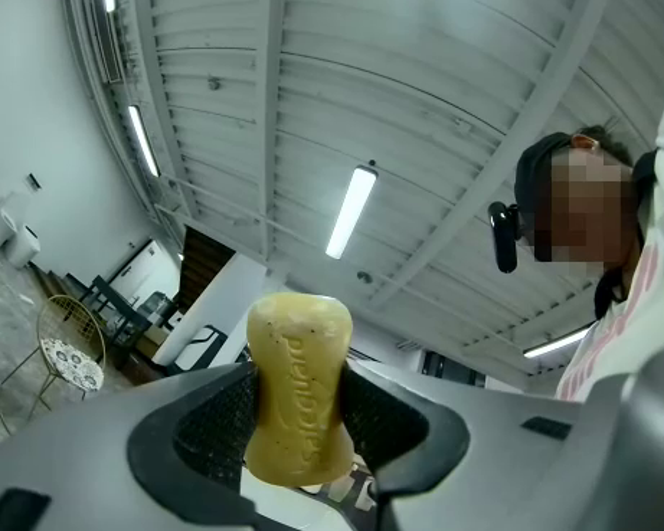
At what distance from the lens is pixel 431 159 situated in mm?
1592

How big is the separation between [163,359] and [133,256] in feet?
9.487

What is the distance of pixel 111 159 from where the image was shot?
7.799 ft

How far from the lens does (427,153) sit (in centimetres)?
157.2

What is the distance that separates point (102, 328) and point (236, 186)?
277.8 centimetres

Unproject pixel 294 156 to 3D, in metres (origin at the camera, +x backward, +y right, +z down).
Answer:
(-2.033, -0.359, -1.119)

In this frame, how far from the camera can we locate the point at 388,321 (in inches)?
134.58

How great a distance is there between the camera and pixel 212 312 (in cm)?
315.4

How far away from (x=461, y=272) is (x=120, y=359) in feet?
14.474

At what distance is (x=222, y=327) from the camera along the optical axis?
129.63 inches

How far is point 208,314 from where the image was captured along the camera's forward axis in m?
3.083

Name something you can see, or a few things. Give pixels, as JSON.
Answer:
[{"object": "soap", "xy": [298, 346]}]

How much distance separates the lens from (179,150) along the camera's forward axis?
8.059ft

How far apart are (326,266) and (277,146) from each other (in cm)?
190.2

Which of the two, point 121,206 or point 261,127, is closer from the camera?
point 261,127

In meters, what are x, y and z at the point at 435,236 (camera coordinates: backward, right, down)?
(-2.042, 1.008, -0.270)
